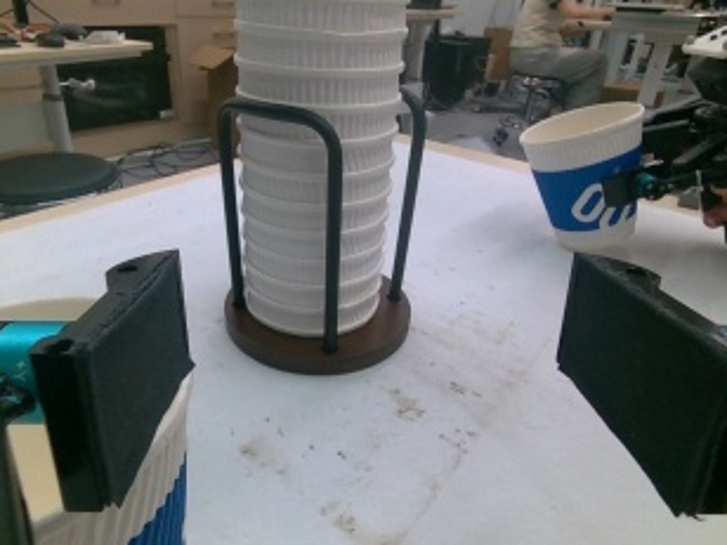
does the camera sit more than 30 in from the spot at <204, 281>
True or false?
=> False.
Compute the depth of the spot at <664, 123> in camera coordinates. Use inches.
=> 16.5
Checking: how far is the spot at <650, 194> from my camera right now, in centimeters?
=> 35.4
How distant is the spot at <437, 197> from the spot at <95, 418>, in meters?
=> 0.459
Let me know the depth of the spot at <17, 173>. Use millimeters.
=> 1072
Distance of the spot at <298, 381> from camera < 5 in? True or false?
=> False.
